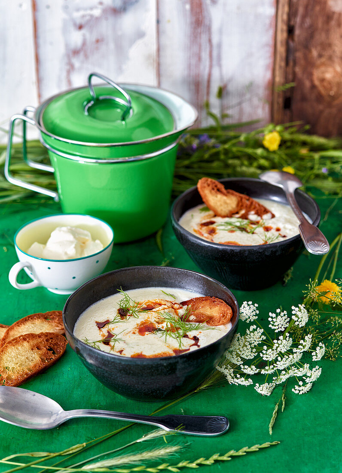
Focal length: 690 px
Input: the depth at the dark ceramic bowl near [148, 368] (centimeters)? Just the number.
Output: 51.3
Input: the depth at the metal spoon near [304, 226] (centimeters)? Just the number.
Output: 64.8
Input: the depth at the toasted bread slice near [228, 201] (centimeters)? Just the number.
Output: 70.6
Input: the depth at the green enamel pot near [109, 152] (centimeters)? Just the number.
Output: 69.1
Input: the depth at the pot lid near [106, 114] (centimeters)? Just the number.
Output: 72.2
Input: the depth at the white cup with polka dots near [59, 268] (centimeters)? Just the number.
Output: 64.2
